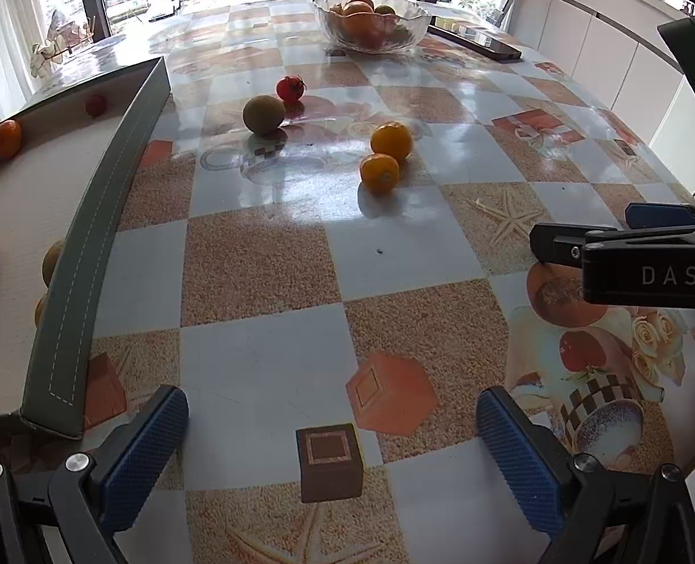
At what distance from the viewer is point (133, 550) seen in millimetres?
73

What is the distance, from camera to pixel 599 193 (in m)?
0.197

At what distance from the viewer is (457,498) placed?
0.307ft

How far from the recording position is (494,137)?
218mm

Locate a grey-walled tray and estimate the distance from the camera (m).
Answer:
[94, 253], 0.126 m

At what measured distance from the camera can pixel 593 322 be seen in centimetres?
13.5

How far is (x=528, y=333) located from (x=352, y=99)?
0.658ft

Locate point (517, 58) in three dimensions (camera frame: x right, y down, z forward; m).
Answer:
(0.230, -0.295, 0.352)

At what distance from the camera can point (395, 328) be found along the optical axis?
131 millimetres

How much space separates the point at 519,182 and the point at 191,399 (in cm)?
20.8

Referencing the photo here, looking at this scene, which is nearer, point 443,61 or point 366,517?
point 366,517

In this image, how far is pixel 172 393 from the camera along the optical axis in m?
0.095

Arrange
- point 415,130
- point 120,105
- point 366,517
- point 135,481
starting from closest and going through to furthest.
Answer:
1. point 135,481
2. point 366,517
3. point 415,130
4. point 120,105

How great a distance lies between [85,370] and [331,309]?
10.6 cm

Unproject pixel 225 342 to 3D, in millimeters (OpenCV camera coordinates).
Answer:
(-45, 23, 123)

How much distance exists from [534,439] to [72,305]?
0.161 meters

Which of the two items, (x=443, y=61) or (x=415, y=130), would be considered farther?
(x=443, y=61)

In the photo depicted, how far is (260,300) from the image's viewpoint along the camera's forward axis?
13.5 cm
